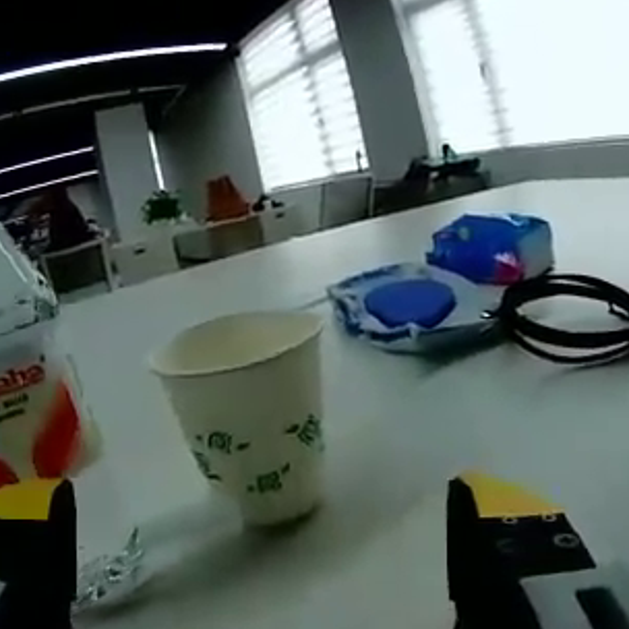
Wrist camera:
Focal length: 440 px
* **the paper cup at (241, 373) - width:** 5.7 centimetres
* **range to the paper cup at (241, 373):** 15.5 centimetres
